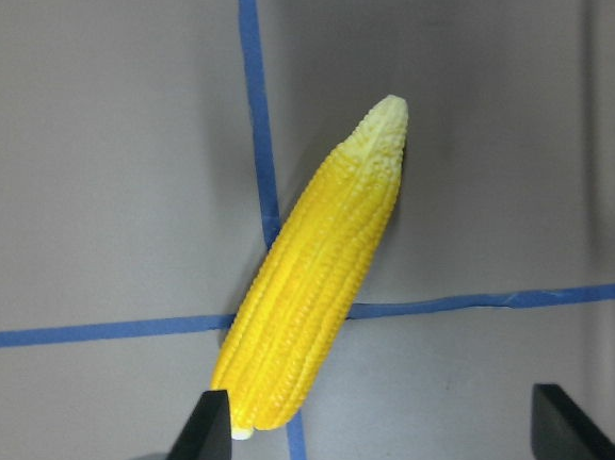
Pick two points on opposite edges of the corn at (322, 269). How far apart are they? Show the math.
Real size ≈ 4.9 cm
Opposite edges: (273, 245), (358, 288)
Size in pixels = √((358 − 273)² + (288 − 245)²) = 95 px
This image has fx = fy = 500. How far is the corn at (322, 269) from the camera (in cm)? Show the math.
Distance from the camera = focal length × real size ÷ size in pixels = 500 × 4.9 ÷ 95 = 25.8 cm
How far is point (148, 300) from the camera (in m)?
0.298
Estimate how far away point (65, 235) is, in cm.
28.5
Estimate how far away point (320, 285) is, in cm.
24.5
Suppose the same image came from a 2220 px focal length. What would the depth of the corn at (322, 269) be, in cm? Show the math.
Distance from the camera = focal length × real size ÷ size in pixels = 2220 × 4.9 ÷ 95 = 114.5 cm
